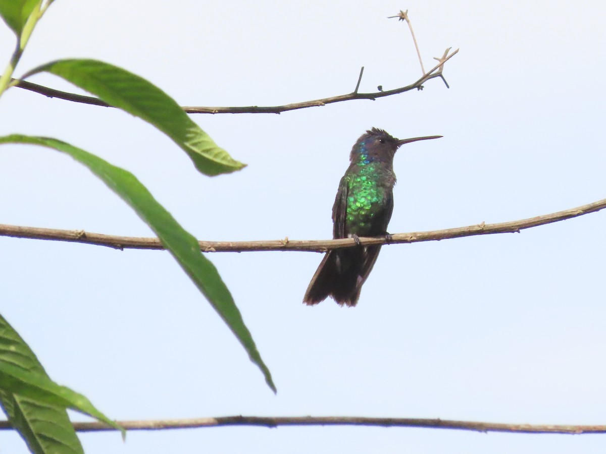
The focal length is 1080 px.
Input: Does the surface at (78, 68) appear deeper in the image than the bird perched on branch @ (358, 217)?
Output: No.
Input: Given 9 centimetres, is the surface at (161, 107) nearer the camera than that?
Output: No.
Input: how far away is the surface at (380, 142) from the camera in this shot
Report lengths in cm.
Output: 48.5 centimetres.
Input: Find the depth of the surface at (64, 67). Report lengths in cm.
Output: 19.8 centimetres.
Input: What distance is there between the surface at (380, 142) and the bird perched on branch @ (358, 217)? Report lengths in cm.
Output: 5.1 centimetres.
